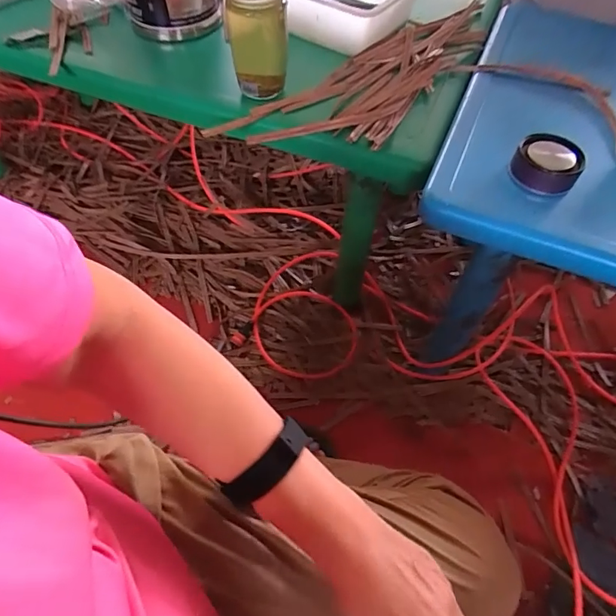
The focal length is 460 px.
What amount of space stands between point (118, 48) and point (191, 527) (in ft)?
2.46

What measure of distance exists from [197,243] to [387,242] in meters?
0.47

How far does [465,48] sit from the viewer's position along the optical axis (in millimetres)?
754

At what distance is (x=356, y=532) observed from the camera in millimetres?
311

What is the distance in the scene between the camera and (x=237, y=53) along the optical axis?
0.81 metres

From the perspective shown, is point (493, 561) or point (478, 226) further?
point (478, 226)

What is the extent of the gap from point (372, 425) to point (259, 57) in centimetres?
70.4

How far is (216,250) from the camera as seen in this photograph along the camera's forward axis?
109.9 cm

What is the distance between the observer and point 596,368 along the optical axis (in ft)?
3.20

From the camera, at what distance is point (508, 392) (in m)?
0.93

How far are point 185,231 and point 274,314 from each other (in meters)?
0.33

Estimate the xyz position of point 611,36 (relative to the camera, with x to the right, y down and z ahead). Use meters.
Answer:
(0.507, -0.454, 0.764)

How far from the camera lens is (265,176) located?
3.954 feet

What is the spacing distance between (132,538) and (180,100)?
59.2 cm

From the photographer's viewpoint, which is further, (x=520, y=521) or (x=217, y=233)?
(x=217, y=233)

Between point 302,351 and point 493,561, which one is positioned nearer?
point 493,561

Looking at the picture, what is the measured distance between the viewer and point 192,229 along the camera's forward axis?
3.705 ft

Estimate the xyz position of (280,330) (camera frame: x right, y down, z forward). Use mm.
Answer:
(-59, 48, 978)

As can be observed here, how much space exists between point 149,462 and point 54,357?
0.602ft

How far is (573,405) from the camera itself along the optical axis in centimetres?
92.1

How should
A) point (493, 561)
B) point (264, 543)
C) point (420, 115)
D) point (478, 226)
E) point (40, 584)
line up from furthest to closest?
1. point (420, 115)
2. point (478, 226)
3. point (493, 561)
4. point (264, 543)
5. point (40, 584)

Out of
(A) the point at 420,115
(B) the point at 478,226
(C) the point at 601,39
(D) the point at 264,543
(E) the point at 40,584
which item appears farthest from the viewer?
(C) the point at 601,39

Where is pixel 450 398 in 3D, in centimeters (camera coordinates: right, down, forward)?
(28.4, 18.0, 91.4)
